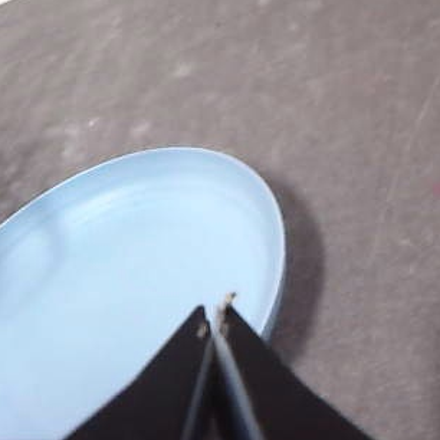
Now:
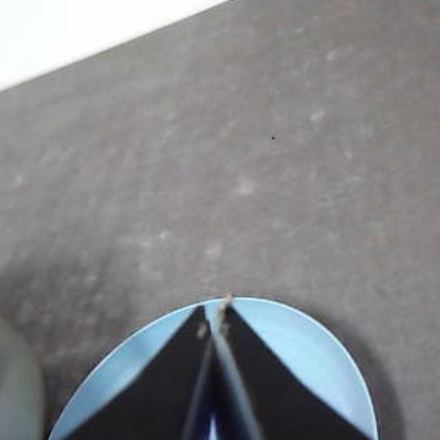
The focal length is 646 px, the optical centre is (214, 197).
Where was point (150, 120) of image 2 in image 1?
[95, 28]
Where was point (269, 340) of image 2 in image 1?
[186, 193]
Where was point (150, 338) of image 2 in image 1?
[58, 201]
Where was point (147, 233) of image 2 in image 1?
[76, 122]
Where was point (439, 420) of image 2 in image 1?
[363, 248]
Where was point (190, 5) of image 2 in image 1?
out of view
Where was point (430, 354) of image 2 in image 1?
[360, 188]
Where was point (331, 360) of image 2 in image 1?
[248, 198]
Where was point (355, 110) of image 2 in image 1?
out of view
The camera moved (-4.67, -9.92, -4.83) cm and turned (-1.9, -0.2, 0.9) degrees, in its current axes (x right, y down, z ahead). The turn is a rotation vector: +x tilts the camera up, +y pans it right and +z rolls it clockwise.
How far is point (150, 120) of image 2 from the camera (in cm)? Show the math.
Same point in image 1: (95, 28)
Lens distortion: small
Corrected for the turn = (95, 28) rotated by (1.9, 0.2, -0.9) degrees = (93, 7)
Shift in y = 7 - 120 = -113 px
Pixels from centre = 7 - 197 = -190 px
Depth = (focal length × move down - pixels from centre × move ahead) / shift = (646 × (-9.92) - (-190) × (-4.83)) / (-113) = (-6408.32 - 917.7) / (-113) = -7326.02 / (-113) = 64.8 cm
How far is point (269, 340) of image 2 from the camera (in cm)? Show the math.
Same point in image 1: (186, 193)
Lens distortion: small
Corrected for the turn = (186, 193) rotated by (1.9, 0.2, -0.9) degrees = (188, 172)
Shift in y = 172 - 340 = -168 px
Pixels from centre = 172 - 197 = -25 px
Depth = (focal length × move down - pixels from centre × move ahead) / shift = (646 × (-9.92) - (-25) × (-4.83)) / (-168) = (-6408.32 - 120.75) / (-168) = -6529.07 / (-168) = 38.9 cm
